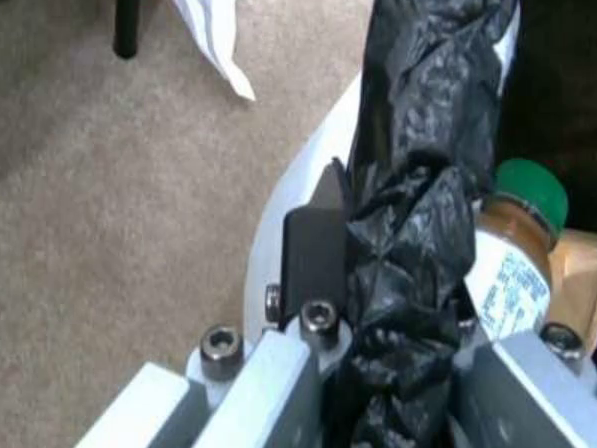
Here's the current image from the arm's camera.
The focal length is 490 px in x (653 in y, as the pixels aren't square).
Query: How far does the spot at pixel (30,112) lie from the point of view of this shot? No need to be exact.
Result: Approximately 49 centimeters.
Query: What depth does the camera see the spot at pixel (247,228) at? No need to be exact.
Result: Approximately 52 centimeters.
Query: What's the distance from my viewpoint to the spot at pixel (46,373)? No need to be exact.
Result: Approximately 41 centimeters.
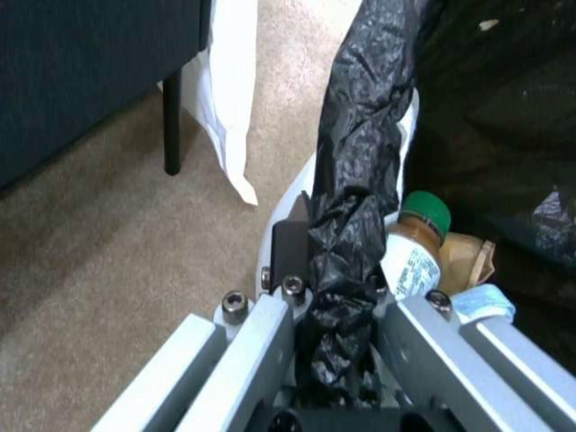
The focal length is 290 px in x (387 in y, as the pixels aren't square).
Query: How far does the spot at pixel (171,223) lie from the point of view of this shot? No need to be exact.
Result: Approximately 46 centimeters.
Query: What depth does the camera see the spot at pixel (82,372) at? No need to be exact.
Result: Approximately 36 centimeters.
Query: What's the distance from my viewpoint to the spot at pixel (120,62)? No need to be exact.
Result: Approximately 27 centimeters.
